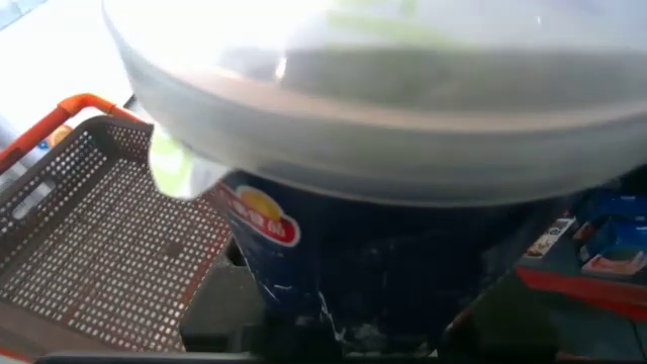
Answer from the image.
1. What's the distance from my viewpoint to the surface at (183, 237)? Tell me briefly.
About 516 millimetres.
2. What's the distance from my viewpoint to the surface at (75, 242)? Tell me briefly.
About 521 millimetres.
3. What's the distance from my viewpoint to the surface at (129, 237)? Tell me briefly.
About 521 millimetres.
